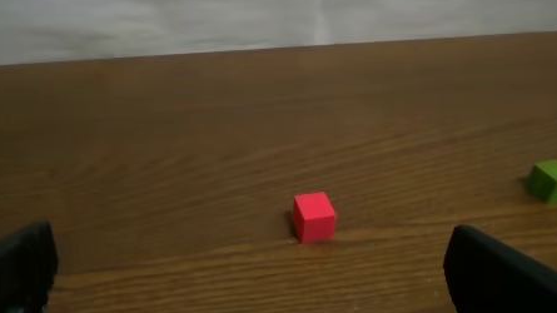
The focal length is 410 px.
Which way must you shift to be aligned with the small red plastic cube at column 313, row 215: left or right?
right
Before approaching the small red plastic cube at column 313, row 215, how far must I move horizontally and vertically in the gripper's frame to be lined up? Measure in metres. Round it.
0.04 right, 0.14 down
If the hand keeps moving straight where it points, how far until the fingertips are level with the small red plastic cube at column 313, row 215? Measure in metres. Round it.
0.17
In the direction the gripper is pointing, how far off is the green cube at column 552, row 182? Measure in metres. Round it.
0.23
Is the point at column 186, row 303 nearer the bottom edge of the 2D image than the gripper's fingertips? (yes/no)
Yes.
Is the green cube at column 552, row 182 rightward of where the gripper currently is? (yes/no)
Yes.
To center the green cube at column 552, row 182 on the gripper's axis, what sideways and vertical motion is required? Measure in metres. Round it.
0.26 right, 0.15 down
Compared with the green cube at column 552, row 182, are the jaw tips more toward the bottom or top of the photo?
Bottom.
